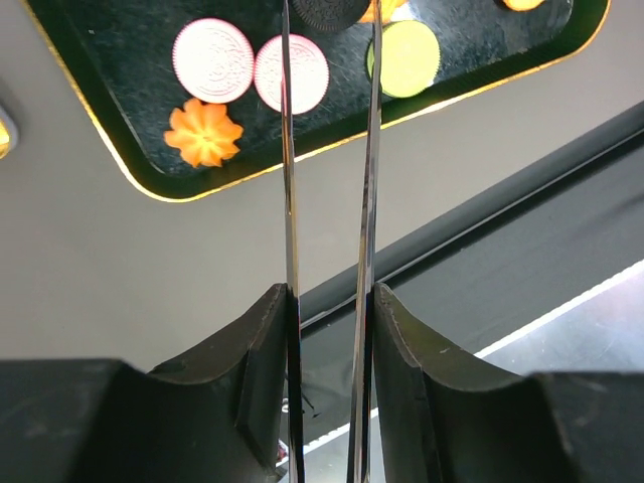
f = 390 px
[request] hey which is further back, the point at [24, 100] or the point at [599, 263]
[reply] the point at [599, 263]
[request] Estimate depth: the point at [266, 125]. In centimetres, please. Round it.
[reply] ~25 centimeters
[request] How far does the camera sit from the point at [184, 299], in centimetres? Round it.
[reply] ~30 centimeters
[request] When you look at this photo, can you tell me which of the two, the point at [519, 311] or the point at [382, 123], is positioned farther away from the camera that took it?
[reply] the point at [519, 311]
